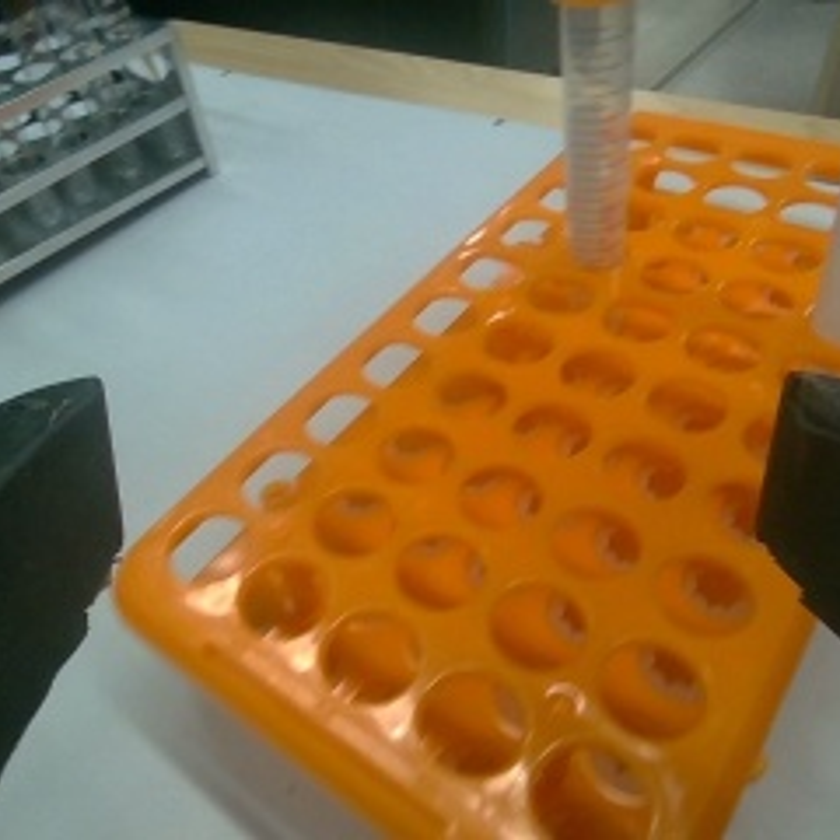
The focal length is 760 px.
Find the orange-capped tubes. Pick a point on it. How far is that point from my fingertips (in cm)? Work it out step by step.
Where the fingertips would meet: pixel (444, 464), depth ≈ 11.2 cm
Orange-capped tubes: pixel (596, 141), depth ≈ 18.8 cm
Ahead = object depth - fingertip depth = 18.8 - 11.2 = 7.6 cm
Right of the fingertips ≈ 4.4 cm
Down from the fingertips ≈ -7.5 cm
Distance = √(ahead² + right² + down²) = √(7.6² + 4.4² + (-7.5)²) = 11.5 cm
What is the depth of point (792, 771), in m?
0.164
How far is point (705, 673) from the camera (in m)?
0.132
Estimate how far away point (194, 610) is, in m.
0.154
